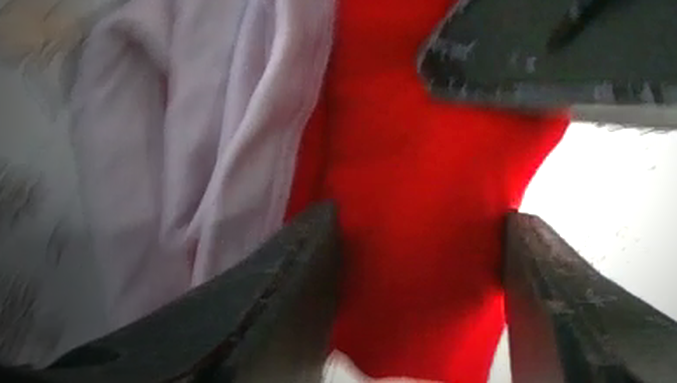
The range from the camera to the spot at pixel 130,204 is 0.16 metres.
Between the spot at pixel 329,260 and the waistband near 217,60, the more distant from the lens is the waistband near 217,60.
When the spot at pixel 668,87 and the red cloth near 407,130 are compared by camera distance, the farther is the red cloth near 407,130.
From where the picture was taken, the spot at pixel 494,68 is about 0.13 metres away.
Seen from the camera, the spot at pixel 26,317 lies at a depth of 0.15 metres.
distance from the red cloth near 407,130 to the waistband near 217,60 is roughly 0.04 metres
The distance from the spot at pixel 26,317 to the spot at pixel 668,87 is 0.12 metres.
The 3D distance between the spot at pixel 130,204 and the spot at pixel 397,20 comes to 0.06 metres.
